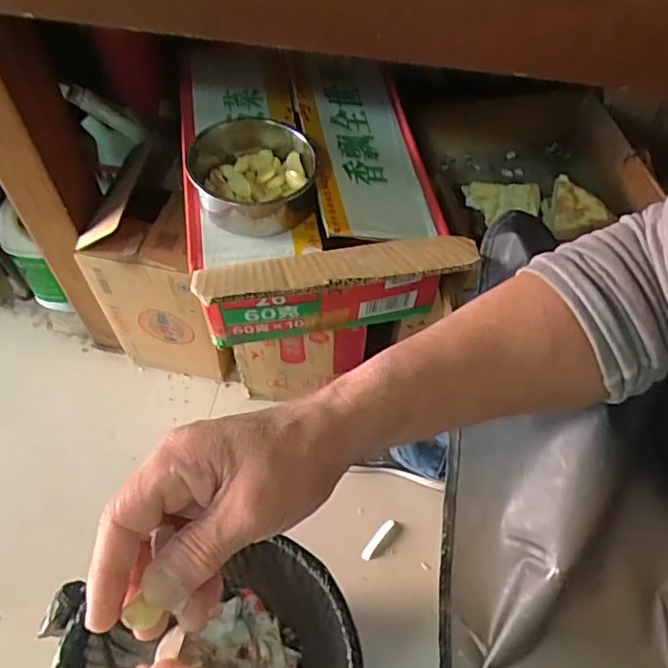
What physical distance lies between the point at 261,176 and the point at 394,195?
0.140m

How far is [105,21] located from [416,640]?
78.2cm

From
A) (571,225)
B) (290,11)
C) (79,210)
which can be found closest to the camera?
(290,11)

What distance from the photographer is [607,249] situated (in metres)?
0.329

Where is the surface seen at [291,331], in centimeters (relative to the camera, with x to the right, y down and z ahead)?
(-4.8, -0.3, 63.2)

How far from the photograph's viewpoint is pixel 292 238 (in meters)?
0.554

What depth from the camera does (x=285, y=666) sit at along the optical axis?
65.1 centimetres

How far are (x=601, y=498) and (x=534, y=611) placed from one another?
92 millimetres

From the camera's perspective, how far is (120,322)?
2.792ft

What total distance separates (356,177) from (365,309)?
14.2cm

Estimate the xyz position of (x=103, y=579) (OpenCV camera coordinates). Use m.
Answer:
(-0.101, 0.108, 0.247)

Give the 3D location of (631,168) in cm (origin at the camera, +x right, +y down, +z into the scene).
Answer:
(36.3, -20.2, 68.6)

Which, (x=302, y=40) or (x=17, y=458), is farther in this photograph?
(x=17, y=458)

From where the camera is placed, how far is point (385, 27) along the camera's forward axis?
1.447 feet

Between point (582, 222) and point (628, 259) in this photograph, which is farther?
point (582, 222)

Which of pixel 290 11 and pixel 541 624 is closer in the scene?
pixel 541 624

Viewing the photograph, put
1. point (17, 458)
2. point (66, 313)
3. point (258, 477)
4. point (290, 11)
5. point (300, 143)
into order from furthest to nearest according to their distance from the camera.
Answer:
point (66, 313) → point (17, 458) → point (300, 143) → point (290, 11) → point (258, 477)

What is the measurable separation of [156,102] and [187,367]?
1.692ft

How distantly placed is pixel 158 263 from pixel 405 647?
590 mm

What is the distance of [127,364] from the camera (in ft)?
3.101

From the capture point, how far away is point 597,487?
386mm

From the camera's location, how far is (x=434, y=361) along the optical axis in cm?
30.6

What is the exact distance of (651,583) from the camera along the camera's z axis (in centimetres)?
42.4
